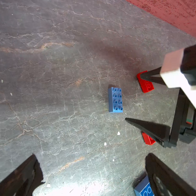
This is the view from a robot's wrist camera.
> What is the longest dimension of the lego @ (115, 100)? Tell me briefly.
Physically, the lego @ (115, 100) is about 2.5 inches in length.
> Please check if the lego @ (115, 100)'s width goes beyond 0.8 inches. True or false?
true
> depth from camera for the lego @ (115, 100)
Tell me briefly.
Looking through the camera, the lego @ (115, 100) is about 11.5 inches away.
